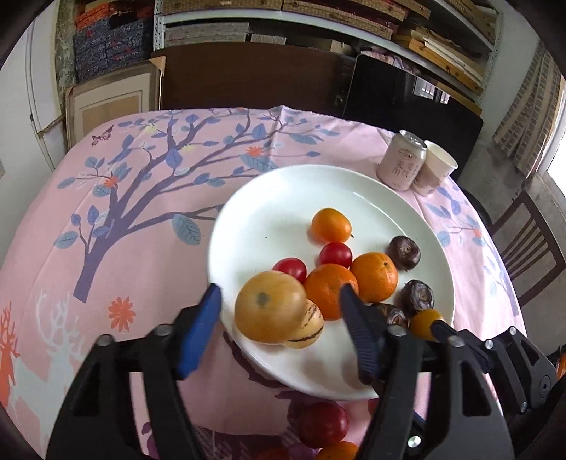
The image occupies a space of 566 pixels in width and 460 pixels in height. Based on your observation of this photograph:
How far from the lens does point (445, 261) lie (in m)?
0.20

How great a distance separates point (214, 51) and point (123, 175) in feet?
2.73

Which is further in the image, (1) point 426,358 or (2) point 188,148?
(2) point 188,148

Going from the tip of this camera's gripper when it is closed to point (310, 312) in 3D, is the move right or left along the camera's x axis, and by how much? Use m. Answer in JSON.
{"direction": "right", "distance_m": 0.020}

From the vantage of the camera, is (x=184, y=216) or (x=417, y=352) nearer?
(x=417, y=352)

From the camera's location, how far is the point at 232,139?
337 millimetres

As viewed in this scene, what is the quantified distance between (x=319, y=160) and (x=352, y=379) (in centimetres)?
30.2

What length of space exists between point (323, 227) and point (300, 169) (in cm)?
8.9

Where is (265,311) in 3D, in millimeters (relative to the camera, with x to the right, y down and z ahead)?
(-8, 40, 108)

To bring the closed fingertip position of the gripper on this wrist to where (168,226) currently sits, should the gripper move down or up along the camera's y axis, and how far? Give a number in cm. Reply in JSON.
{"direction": "up", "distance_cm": 4.2}

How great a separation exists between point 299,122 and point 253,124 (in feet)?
0.34

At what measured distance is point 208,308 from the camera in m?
0.09

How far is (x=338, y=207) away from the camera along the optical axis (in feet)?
0.85

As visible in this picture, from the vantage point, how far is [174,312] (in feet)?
0.53

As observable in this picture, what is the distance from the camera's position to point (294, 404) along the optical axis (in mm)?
130

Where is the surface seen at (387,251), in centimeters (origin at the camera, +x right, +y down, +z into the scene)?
(12.6, 2.1, 23.2)

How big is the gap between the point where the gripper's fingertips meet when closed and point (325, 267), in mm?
48

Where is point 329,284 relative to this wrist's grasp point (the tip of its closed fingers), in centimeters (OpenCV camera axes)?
(3.6, 0.2, 2.2)

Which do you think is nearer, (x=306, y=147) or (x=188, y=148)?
(x=188, y=148)

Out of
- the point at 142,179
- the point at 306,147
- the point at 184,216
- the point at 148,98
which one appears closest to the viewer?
the point at 184,216

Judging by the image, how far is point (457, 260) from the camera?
9.49 inches

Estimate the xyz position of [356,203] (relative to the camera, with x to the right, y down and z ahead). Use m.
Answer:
(0.098, -0.037, 0.264)

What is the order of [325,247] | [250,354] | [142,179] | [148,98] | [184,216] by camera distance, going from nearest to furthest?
[250,354], [325,247], [184,216], [142,179], [148,98]

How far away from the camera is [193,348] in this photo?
72 mm

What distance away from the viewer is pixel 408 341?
64mm

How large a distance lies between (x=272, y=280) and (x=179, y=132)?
349 mm

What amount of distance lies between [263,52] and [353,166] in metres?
0.79
